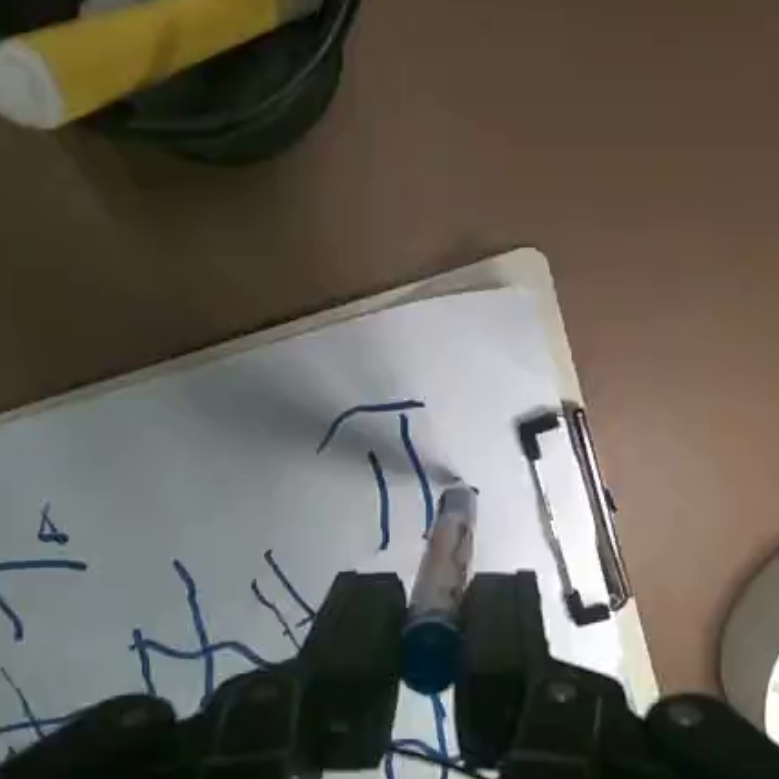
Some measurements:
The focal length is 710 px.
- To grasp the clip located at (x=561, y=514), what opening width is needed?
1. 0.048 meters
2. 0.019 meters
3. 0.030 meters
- 3. 0.030 meters
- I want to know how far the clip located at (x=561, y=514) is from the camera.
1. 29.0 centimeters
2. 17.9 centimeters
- 1. 29.0 centimeters
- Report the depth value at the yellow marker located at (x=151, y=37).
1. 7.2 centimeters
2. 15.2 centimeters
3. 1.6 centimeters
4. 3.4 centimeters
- 2. 15.2 centimeters
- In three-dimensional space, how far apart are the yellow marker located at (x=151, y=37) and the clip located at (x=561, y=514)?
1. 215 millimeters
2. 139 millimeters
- 1. 215 millimeters
